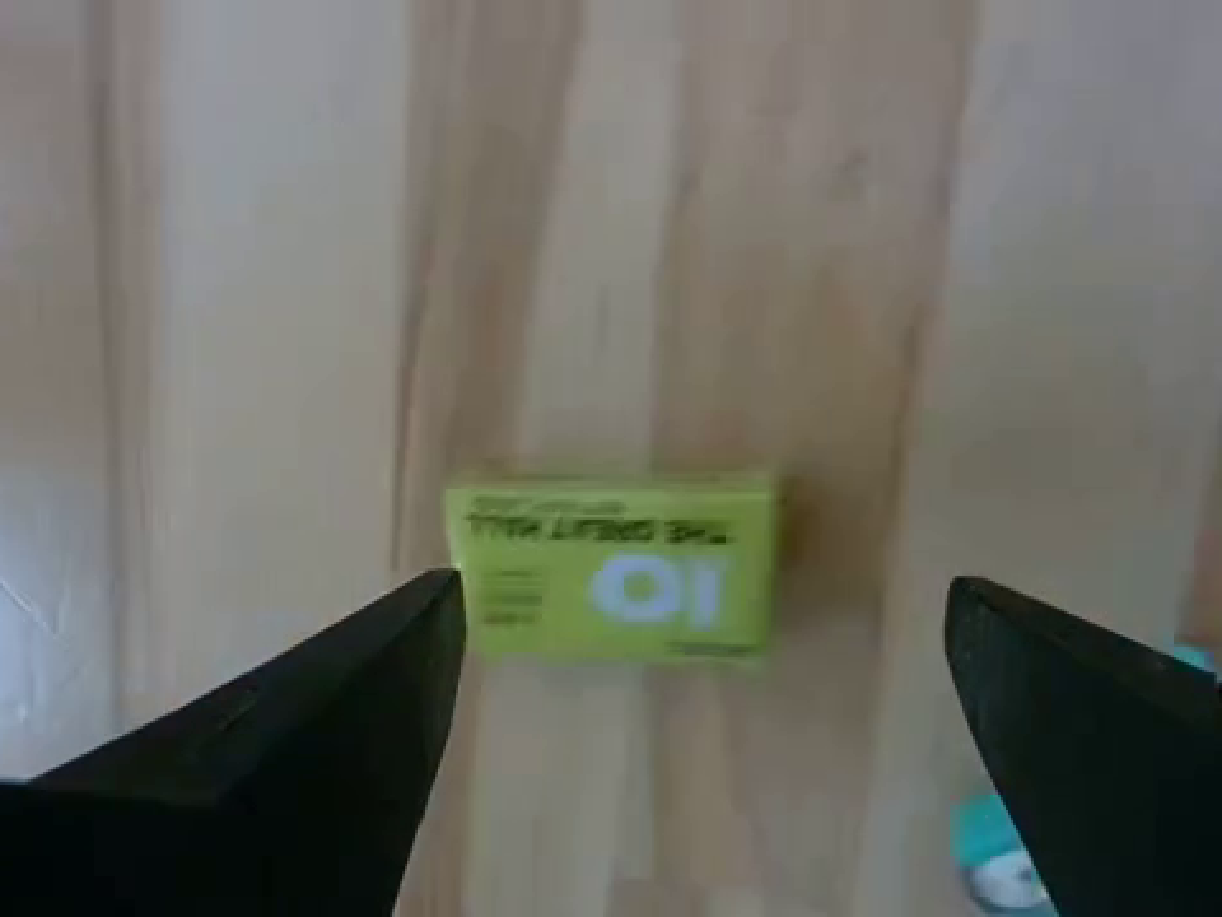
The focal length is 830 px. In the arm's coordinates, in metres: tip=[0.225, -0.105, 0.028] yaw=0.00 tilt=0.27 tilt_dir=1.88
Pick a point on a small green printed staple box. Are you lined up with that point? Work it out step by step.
Small green printed staple box: at (612, 571)
Where the gripper would land: (706, 585)
Offset right in the picture: about -0.014 m
Offset up in the picture: about 0.002 m
Picture right, in the arm's axes = (cos(yaw), sin(yaw)) = (cos(0.00), sin(0.00)) = (1.000, 0.000)
Picture up, in the arm's axes = (-sin(yaw), cos(yaw)) = (0.000, 1.000)
Move = offset right * picture right + offset up * picture up = -0.014 * (1.000, 0.000) + 0.002 * (0.000, 1.000) = (-0.014, 0.002) m
Goal = tip + move = (0.225, -0.105) + (-0.014, 0.002) = (0.211, -0.103) m
Distance to move = sqrt((-0.014)^2 + 0.002^2) = 0.014 m
Lined up (within 0.02 m)? 0.014 < 0.02, so yes
